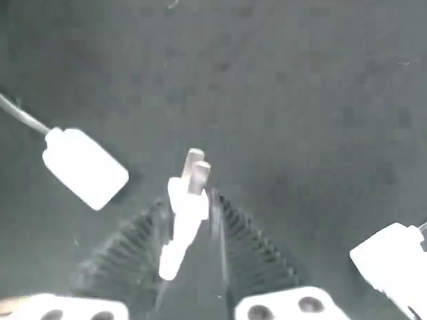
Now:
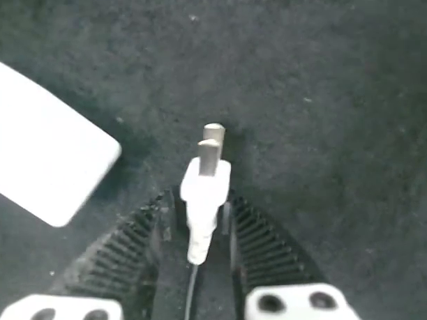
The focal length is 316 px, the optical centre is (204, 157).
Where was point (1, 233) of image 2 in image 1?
[41, 208]
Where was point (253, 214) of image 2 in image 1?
on the gripper
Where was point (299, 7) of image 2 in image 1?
[208, 111]
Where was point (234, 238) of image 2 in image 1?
on the gripper
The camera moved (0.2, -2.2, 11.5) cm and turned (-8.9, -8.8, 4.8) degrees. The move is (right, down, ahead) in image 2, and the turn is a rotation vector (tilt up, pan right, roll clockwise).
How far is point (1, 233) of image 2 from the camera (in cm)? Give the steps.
Match in image 1: (41, 208)
Lens distortion: small
Corrected for the turn = (41, 208) rotated by (8.9, 8.8, -4.8) degrees = (103, 167)
Parallax in x = 103 - 1 = 102 px
Pixels from centre = 103 - 204 = -101 px
Depth = (focal length × move right - pixels from centre × move ahead) / parallax = (316 × 0.2 - (-101) × 11.5) / 102 = (63.2 - (-1161.5)) / 102 = 1224.7 / 102 = 12.0 cm
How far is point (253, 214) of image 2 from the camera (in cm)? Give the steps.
Match in image 1: it moves with the camera, so can't triangulate
Depth by eye ≈ 10.8 cm
